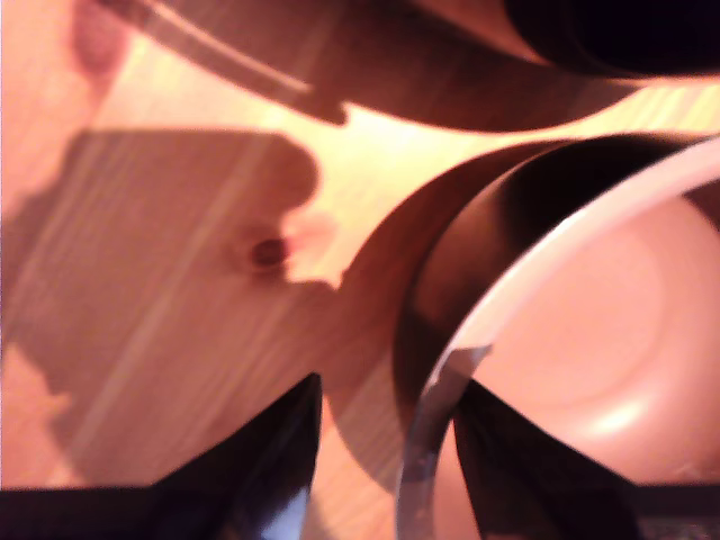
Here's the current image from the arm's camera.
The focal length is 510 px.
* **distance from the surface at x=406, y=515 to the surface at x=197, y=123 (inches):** 6
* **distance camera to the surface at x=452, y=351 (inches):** 4
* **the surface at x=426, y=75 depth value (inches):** 7
